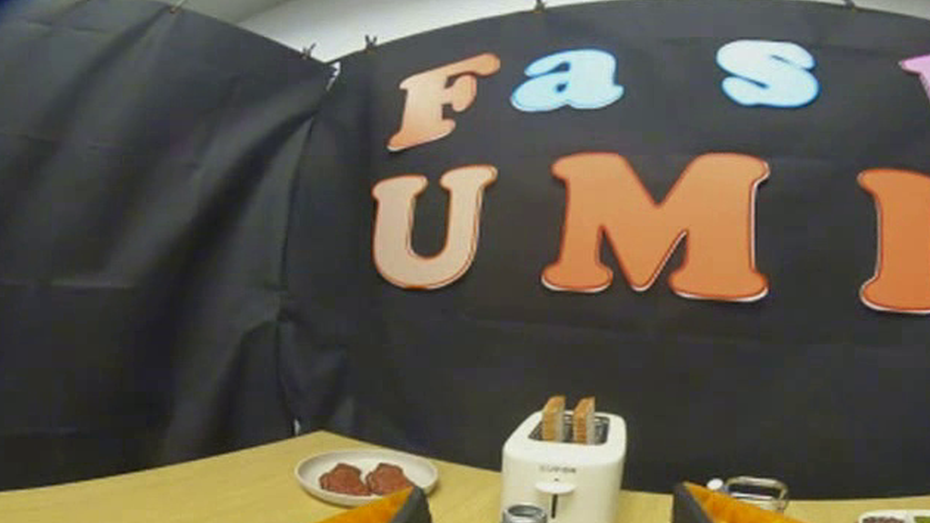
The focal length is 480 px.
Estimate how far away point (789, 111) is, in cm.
69.3
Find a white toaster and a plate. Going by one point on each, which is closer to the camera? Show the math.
White toaster: at (560, 473), depth ≈ 50.5 cm
Plate: at (363, 458), depth ≈ 77.6 cm
Comparison: 50.5 < 77.6
Closer to the camera: white toaster
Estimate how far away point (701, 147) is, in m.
0.756
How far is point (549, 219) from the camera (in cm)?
86.5
